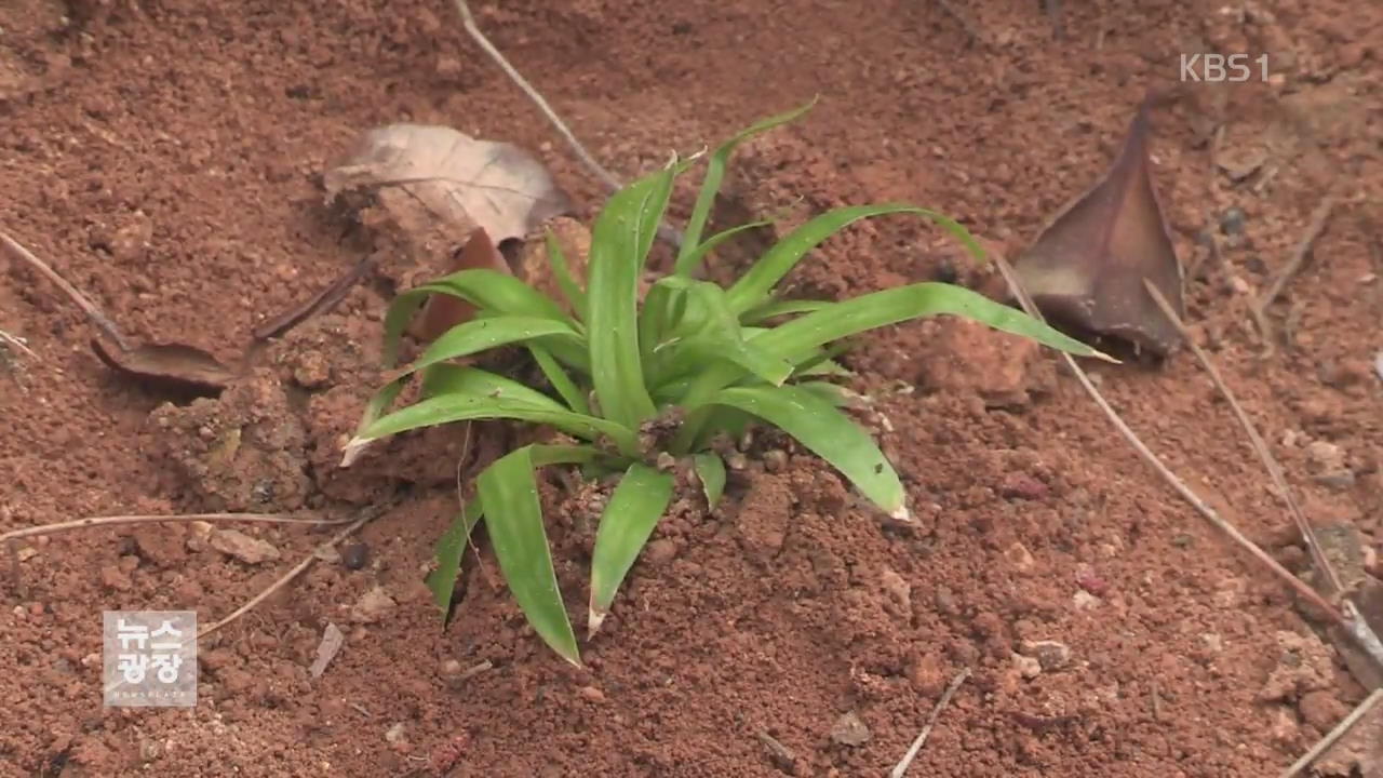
[request] How wide is the dried plant debris located at (1111, 255), for grasping purposes? Round it. Write numbers in words.
[reply] three centimetres
[request] depth of the dry stick located at (1166, 471)
Round it. Write numbers in words.
[reply] thirty-four centimetres
